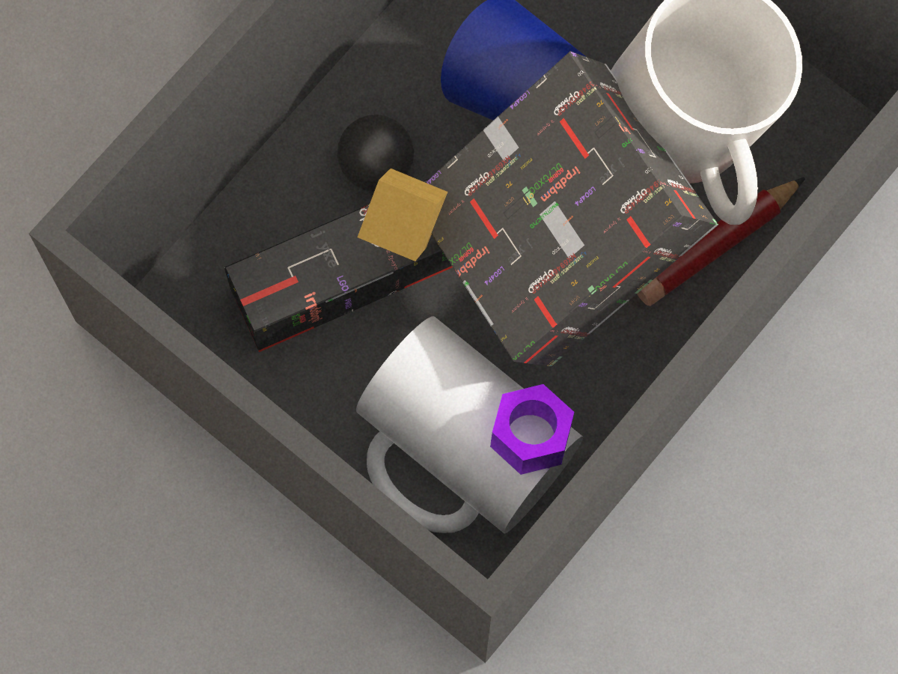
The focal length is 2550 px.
**Question:** What's the distance to the cube at (x=402, y=214) from the camera position, in m? Answer in JSON.
**Answer:** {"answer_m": 1.32}

**Question:** What distance is the spot at (x=434, y=84) from the camera at, in m? Answer in JSON.
**Answer:** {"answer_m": 1.47}

**Question:** What is the distance between the camera and the mug at (x=713, y=86), in m? Answer in JSON.
**Answer:** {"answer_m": 1.39}

